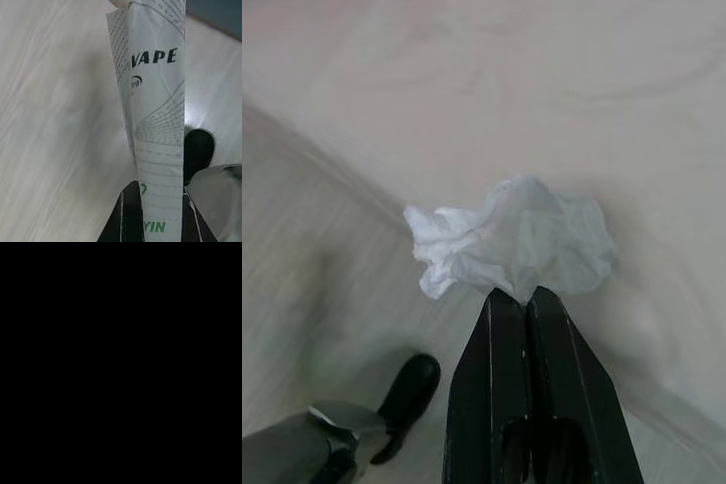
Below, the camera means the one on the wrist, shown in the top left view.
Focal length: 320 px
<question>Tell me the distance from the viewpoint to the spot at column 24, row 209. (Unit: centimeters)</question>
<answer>64.5 centimeters or so.</answer>
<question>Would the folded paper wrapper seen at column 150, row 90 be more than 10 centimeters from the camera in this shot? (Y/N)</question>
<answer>N</answer>
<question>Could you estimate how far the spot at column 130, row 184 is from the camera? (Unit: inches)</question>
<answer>3.6 inches.</answer>
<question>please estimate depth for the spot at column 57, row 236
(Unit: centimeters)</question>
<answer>It's roughly 64.0 centimeters from the lens.</answer>
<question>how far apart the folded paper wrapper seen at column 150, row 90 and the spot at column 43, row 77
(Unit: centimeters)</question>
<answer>My estimate is 60.0 centimeters.</answer>
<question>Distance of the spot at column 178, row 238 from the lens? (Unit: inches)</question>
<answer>Somewhere near 2.7 inches.</answer>
